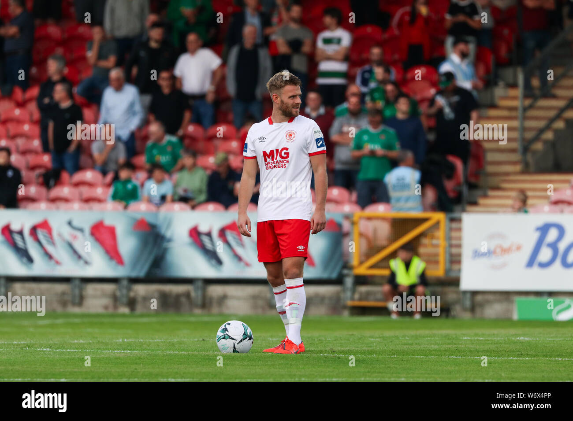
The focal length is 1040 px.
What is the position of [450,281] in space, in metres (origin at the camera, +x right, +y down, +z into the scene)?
(2.61, 1.13, 16.52)

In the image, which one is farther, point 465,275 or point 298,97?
point 465,275

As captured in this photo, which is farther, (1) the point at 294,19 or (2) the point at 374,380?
(1) the point at 294,19

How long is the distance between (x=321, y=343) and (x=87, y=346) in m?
2.29

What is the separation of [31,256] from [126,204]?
183 centimetres

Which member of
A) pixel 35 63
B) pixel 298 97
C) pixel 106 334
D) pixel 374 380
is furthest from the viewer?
pixel 35 63

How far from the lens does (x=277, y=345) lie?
32.6 ft

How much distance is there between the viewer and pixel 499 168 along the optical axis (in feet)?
63.3

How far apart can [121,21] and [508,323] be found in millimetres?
10715

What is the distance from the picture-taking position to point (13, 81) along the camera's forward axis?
72.6ft

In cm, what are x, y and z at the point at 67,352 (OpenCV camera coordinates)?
(-195, 127, 920)

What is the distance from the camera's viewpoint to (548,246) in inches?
625

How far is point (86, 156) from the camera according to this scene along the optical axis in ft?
66.2

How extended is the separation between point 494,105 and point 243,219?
1275 cm

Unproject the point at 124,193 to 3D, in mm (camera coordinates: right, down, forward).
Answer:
(-2816, -287, 18031)

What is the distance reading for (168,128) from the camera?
19.5 m

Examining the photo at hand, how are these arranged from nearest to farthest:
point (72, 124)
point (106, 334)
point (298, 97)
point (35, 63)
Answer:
point (298, 97)
point (106, 334)
point (72, 124)
point (35, 63)

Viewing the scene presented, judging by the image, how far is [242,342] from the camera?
895cm

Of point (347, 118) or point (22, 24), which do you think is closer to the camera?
point (347, 118)

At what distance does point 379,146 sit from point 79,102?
7.27 metres

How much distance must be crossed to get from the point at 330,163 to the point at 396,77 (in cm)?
276

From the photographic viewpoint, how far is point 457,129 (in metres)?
17.7

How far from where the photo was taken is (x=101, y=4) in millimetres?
22281
